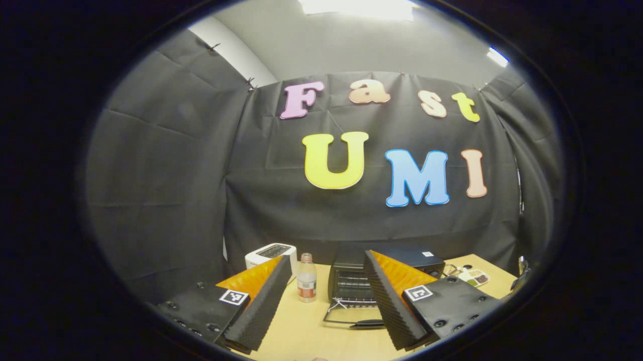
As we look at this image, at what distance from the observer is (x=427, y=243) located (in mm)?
636

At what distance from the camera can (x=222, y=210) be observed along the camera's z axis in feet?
2.640

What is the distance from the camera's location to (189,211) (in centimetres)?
58.6

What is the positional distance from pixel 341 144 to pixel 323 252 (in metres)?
0.654

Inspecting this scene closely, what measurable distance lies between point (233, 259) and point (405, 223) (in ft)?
3.480

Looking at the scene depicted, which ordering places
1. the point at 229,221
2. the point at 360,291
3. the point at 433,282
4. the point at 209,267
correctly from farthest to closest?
the point at 229,221, the point at 209,267, the point at 360,291, the point at 433,282

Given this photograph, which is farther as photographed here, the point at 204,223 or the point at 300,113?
the point at 300,113

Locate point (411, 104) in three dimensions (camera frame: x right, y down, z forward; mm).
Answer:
(556, -562, 764)

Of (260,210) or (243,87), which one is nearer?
(260,210)

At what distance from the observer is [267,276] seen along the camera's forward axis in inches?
3.91

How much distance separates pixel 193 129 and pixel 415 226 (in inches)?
51.81

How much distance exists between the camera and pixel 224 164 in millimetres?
853

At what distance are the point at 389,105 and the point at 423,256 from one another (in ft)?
2.999

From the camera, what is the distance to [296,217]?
0.798m

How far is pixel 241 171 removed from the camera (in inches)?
34.41

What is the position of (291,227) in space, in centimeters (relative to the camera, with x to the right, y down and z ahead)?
(-15.9, 25.7, 79.8)

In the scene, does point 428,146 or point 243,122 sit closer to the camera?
point 428,146

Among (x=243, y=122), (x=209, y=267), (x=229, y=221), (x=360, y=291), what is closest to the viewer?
(x=360, y=291)

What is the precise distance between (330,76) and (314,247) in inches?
51.94

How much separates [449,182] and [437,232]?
30.1 cm

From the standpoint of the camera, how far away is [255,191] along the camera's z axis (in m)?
0.843

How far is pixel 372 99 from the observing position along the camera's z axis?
0.842 metres

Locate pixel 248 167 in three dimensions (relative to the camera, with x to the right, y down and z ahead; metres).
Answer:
(-0.430, -0.116, 0.877)
